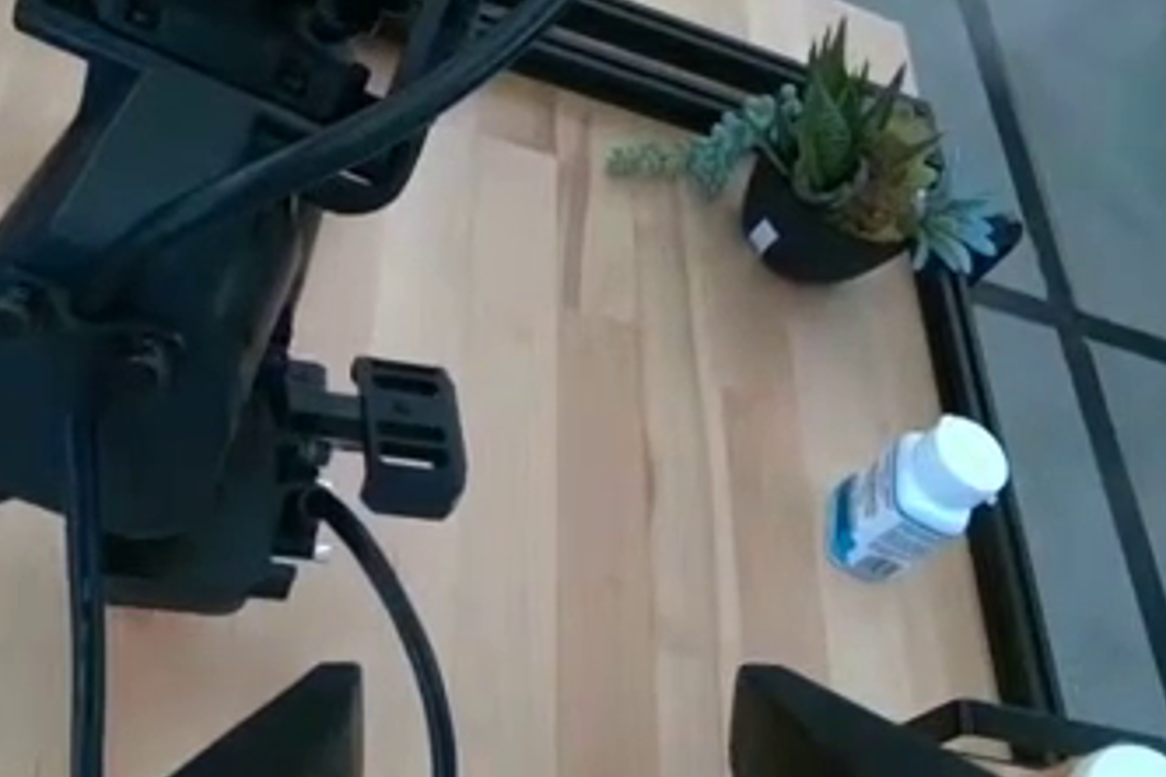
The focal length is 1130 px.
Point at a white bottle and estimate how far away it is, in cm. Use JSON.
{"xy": [905, 502], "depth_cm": 52.4}
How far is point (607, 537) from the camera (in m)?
0.528
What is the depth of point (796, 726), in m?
0.089
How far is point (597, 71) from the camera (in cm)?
66.8
